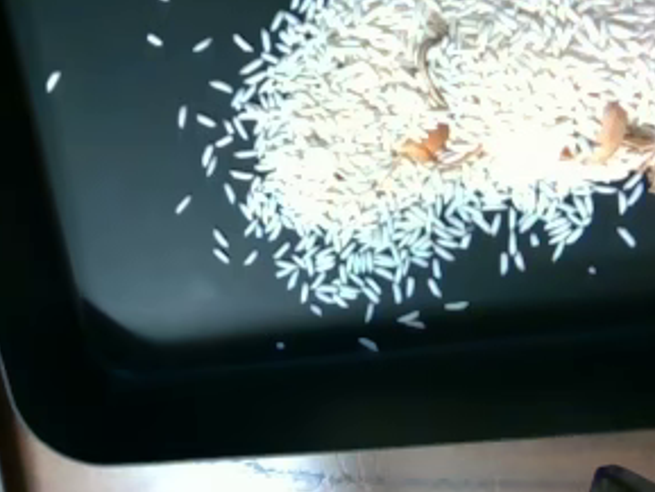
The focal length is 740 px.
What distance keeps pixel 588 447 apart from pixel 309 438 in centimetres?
9.7

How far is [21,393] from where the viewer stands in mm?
200

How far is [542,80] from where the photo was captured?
0.207 metres

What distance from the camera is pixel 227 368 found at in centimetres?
23.9

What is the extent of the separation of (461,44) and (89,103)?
107 mm

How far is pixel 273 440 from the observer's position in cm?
20.7

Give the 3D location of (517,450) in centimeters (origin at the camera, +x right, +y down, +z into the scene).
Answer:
(6.0, 6.6, 24.9)

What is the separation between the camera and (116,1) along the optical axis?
207mm

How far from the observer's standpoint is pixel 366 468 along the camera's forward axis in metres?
0.252

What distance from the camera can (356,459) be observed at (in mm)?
251

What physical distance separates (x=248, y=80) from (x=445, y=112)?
0.183 ft

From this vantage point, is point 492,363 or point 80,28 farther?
point 492,363

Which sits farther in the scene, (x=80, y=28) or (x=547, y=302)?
(x=547, y=302)

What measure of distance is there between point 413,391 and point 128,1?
0.463ft

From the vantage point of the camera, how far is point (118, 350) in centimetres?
23.8

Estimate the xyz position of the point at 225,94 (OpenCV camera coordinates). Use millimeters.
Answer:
(-30, -44, 214)

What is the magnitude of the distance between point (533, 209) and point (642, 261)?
0.035m

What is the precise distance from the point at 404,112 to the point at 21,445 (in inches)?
6.94

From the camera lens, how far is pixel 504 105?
20.9cm

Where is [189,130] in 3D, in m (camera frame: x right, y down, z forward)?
(-0.042, -0.035, 0.217)
